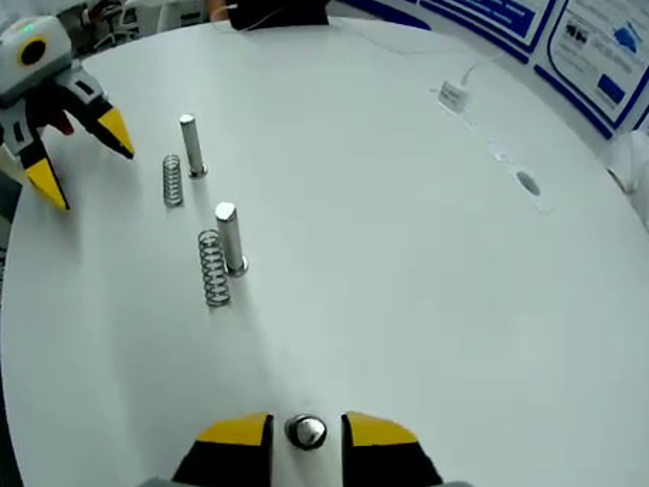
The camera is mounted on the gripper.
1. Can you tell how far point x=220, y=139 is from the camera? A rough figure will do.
0.27 meters
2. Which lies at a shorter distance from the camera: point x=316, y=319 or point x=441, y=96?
point x=316, y=319
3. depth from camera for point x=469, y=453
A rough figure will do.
0.14 meters
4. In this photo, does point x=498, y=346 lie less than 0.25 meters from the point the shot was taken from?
yes
